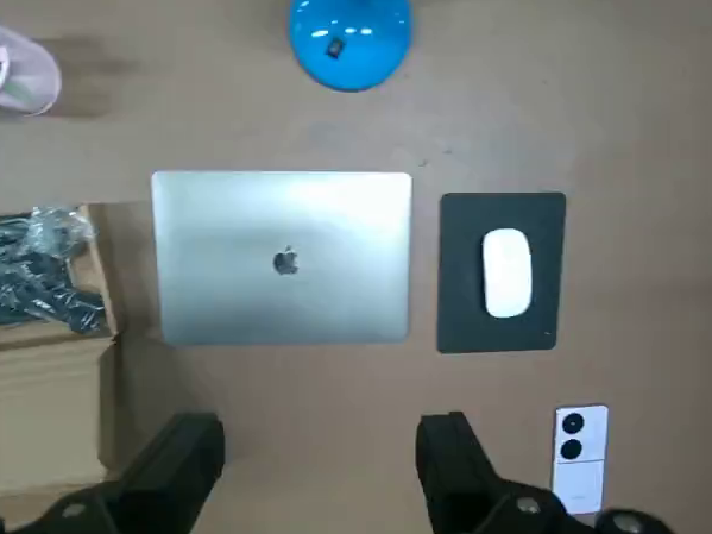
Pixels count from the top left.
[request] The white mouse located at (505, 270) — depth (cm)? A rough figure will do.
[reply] Approximately 57 centimetres
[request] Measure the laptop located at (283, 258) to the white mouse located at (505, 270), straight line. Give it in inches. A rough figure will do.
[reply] Approximately 11 inches
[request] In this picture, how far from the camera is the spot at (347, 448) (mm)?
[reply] Approximately 618 millimetres
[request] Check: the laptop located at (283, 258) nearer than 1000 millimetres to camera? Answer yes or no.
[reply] Yes
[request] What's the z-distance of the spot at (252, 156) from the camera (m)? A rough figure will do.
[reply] Approximately 0.55 metres
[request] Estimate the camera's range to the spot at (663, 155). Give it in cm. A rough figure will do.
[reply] Approximately 59 centimetres
